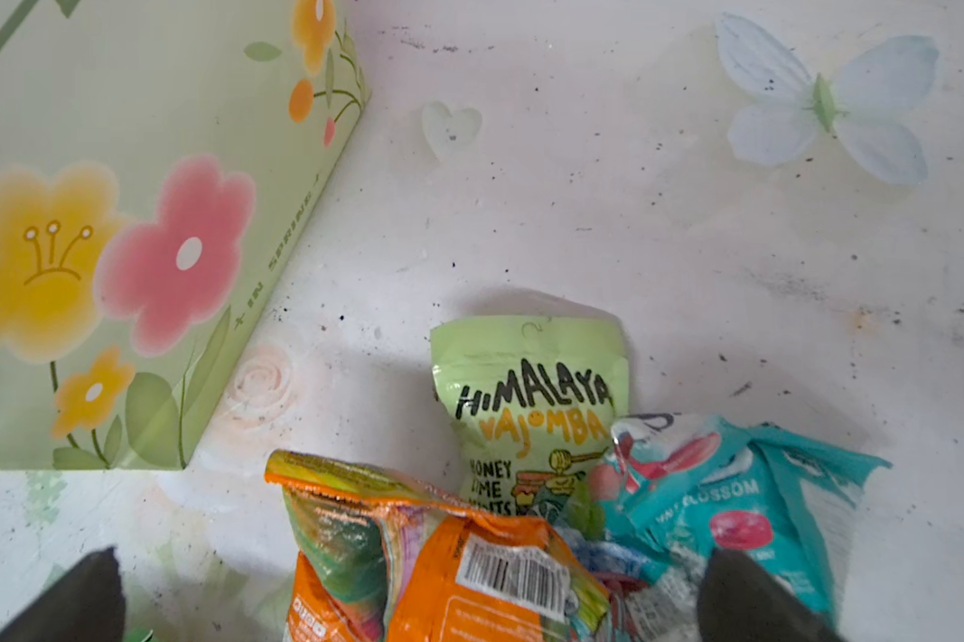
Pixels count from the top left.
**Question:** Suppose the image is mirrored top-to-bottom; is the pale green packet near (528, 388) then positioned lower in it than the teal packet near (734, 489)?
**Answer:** yes

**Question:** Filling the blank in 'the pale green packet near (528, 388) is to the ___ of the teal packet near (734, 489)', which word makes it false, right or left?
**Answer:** right

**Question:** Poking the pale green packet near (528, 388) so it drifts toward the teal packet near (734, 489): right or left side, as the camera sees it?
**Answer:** left

